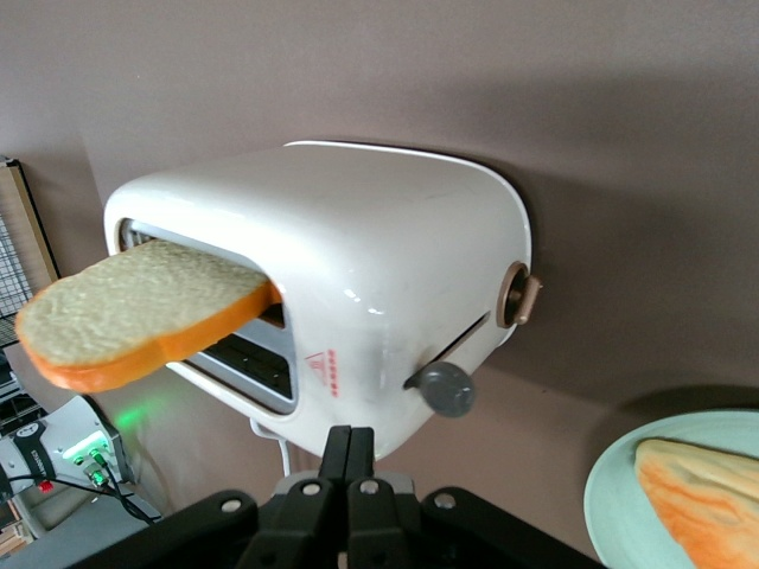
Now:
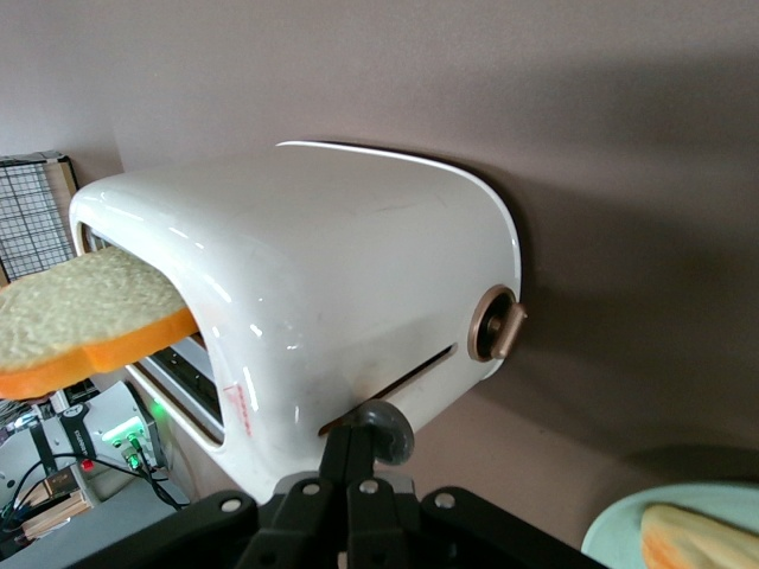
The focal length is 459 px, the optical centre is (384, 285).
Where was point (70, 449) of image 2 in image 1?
[27, 471]
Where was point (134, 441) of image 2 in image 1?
[98, 457]
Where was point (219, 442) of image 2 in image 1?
[285, 413]
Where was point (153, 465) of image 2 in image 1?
[118, 480]
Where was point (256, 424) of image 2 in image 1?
[346, 383]
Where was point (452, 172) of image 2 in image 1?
[468, 165]
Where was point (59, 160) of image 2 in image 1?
[8, 164]
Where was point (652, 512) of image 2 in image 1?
[645, 445]
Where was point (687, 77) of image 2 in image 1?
[668, 87]
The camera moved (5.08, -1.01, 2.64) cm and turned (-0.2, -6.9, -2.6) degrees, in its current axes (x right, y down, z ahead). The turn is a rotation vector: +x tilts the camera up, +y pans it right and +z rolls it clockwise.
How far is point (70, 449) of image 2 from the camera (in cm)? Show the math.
In image 1: (27, 471)
Lens distortion: small
With the camera's turn undone = (27, 471) rotated by (0.2, 6.9, 2.6) degrees = (102, 440)
Disparity in x = 102 - 70 = 32 px
Pixels from centre = 102 - 384 = -282 px
Depth = (focal length · move right - pixels from centre · move ahead) / disparity = (459 · 5.08 - (-282) · 2.64) / 32 = (2331.72 - (-744.48)) / 32 = 3076.2 / 32 = 96.1 cm
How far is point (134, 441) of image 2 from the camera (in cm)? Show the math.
In image 1: (98, 457)
Lens distortion: small
With the camera's turn undone = (98, 457) rotated by (0.2, 6.9, 2.6) degrees = (163, 433)
Disparity in x = 163 - 134 = 29 px
Pixels from centre = 163 - 384 = -221 px
Depth = (focal length · move right - pixels from centre · move ahead) / disparity = (459 · 5.08 - (-221) · 2.64) / 29 = (2331.72 - (-583.44)) / 29 = 2915.16 / 29 = 100.5 cm
